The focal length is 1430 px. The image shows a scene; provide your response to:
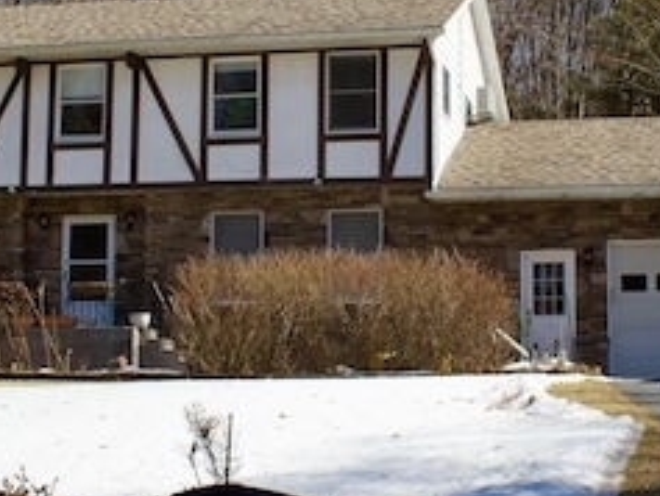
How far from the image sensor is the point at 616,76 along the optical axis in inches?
1377

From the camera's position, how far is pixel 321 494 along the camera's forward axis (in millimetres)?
8753

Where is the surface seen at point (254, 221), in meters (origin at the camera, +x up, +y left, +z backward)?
(0.46, 1.29, -24.52)

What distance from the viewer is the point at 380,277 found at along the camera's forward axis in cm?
1748

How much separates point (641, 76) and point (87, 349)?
61.6 ft

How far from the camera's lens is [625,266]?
23259mm

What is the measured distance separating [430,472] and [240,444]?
1842mm

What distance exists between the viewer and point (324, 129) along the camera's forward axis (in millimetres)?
24188

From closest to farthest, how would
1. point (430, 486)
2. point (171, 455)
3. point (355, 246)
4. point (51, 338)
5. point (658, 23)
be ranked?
point (430, 486)
point (171, 455)
point (51, 338)
point (355, 246)
point (658, 23)

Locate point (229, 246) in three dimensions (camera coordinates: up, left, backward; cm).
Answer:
(3, 172, -2450)

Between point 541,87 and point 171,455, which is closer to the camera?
point 171,455

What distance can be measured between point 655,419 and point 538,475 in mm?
3658

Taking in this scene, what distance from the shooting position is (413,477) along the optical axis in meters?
9.12

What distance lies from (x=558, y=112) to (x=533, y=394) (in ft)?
81.4

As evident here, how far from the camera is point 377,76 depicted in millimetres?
24238

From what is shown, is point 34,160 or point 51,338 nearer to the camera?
point 51,338

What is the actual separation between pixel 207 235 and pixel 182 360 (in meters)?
6.58

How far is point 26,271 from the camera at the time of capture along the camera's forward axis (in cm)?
2506

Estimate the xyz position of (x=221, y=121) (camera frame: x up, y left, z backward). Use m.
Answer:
(2.19, 1.88, -24.66)

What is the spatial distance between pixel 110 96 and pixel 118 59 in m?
0.66

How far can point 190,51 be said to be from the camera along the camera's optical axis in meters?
24.6

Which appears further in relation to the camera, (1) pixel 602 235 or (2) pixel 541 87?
(2) pixel 541 87

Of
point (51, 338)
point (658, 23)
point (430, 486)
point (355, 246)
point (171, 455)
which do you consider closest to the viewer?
point (430, 486)
